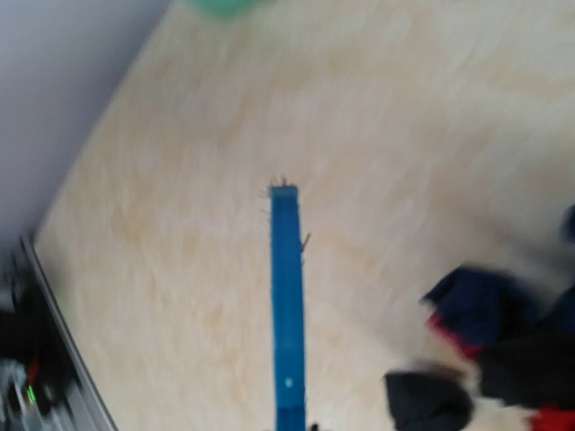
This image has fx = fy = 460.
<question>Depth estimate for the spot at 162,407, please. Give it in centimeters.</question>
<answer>33.0</answer>
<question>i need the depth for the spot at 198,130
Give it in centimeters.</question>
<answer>42.9</answer>
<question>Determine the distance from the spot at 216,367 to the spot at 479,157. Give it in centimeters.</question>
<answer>21.9</answer>
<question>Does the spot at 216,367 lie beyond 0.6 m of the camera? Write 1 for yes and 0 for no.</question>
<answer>0</answer>
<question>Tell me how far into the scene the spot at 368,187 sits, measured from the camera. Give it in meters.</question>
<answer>0.285</answer>
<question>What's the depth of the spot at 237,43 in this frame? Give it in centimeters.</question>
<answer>44.5</answer>
